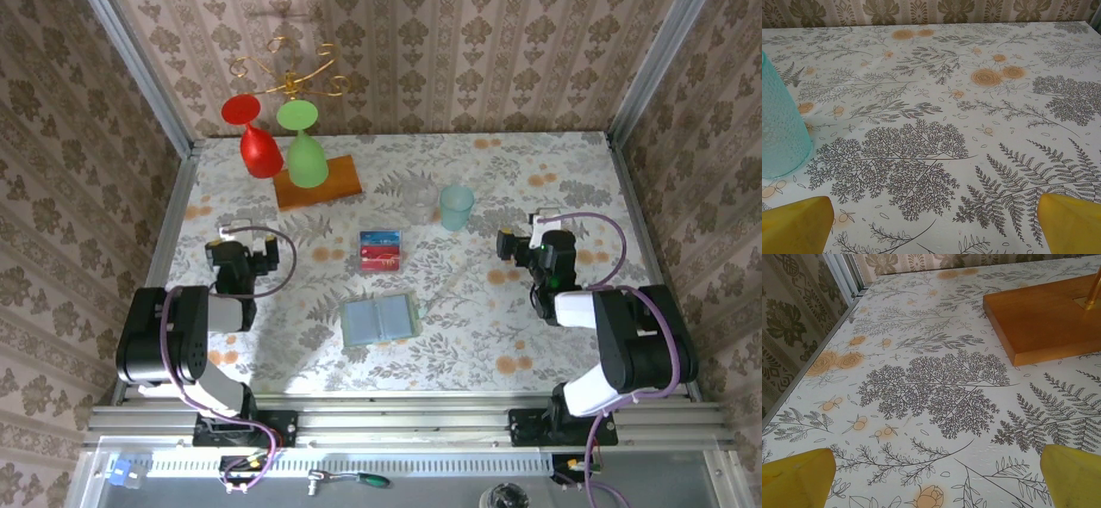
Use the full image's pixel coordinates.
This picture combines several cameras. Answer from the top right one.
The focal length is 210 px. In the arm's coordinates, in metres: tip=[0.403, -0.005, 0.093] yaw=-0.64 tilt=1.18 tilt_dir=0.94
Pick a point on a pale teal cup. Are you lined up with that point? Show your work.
Pale teal cup: at (778, 127)
Spot straight below the gripper: (938, 247)
Offset right in the picture ~ -0.120 m
Offset up in the picture ~ 0.072 m
Picture right, in the arm's axes = (cos(yaw), sin(yaw)) = (cos(-0.64), sin(-0.64)) = (0.802, -0.597)
Picture up, in the arm's axes = (-sin(yaw), cos(yaw)) = (0.597, 0.802)
Move = offset right * picture right + offset up * picture up = -0.120 * (0.802, -0.597) + 0.072 * (0.597, 0.802) = (-0.053, 0.129) m
New position = tip + move = (0.403, -0.005) + (-0.053, 0.129) = (0.350, 0.124) m
Distance to move = sqrt((-0.053)**2 + 0.129**2) = 0.139 m
Lined up (within 0.02 m)? 0.139 >= 0.02, so no
